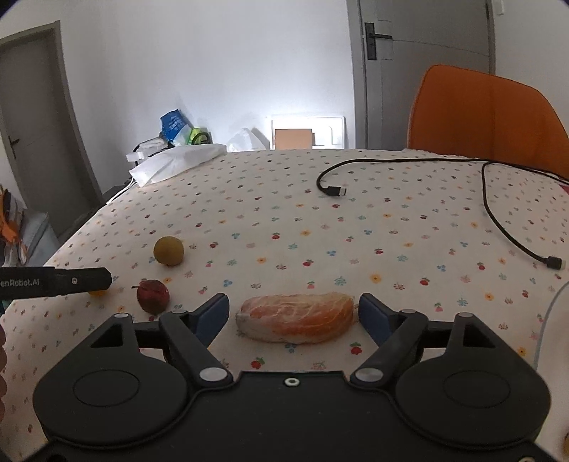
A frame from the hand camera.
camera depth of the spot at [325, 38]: 1.214 metres
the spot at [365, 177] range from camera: 0.319 metres
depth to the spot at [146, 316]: 0.173 metres
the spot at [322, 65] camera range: 1.321 metres
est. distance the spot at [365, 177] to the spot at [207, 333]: 0.272 metres
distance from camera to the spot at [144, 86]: 1.590 metres
